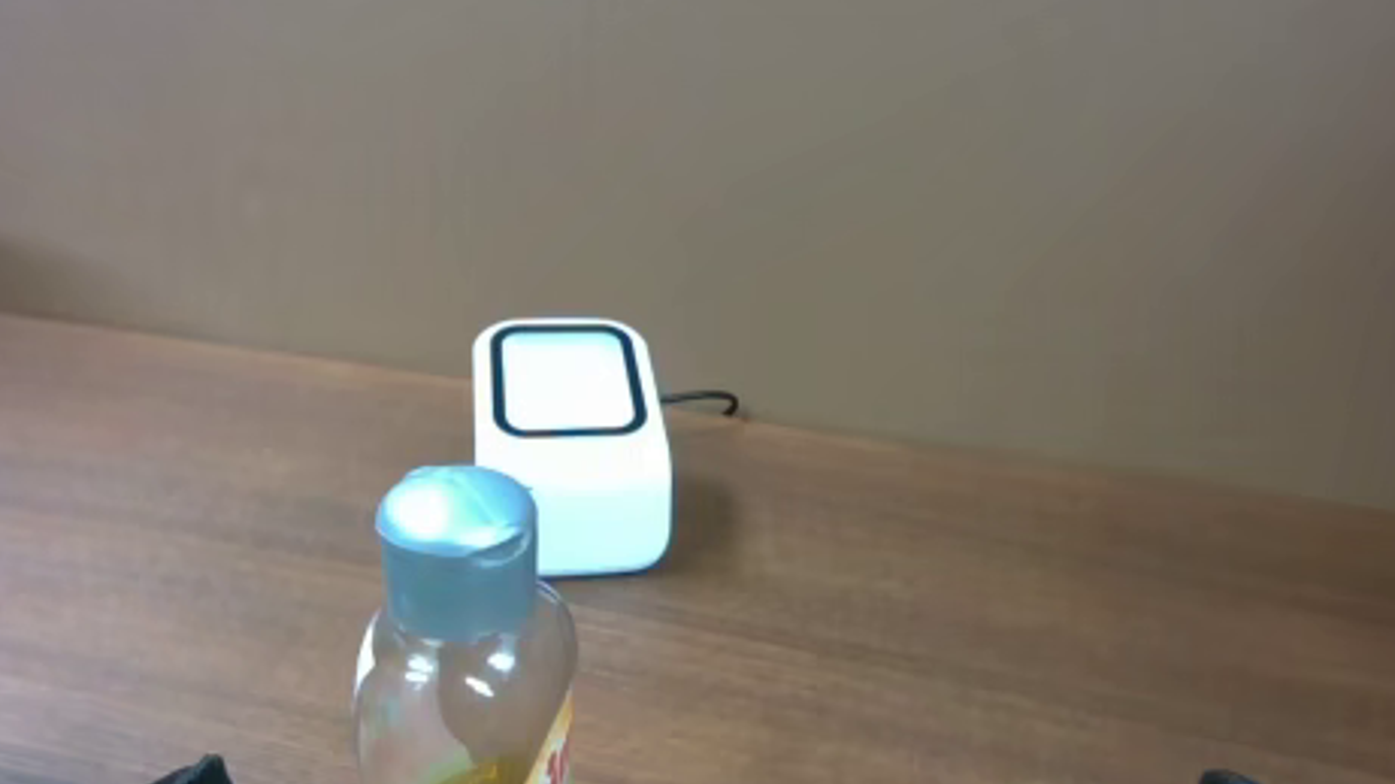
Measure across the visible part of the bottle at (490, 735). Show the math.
True size ≈ 4.2 cm
Edges: (359, 738), (567, 734)
Apparent size = √((567 - 359)² + (738 - 734)²) = 208 px
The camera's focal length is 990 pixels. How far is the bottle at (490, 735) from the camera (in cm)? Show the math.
Depth = focal length × true size / apparent size = 990 × 4.2 / 208 = 20.0 cm
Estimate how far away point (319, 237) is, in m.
0.663
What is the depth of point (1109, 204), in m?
0.545
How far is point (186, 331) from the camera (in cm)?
72.1
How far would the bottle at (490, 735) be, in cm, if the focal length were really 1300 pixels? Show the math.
Depth = focal length × true size / apparent size = 1300 × 4.2 / 208 = 26.2 cm
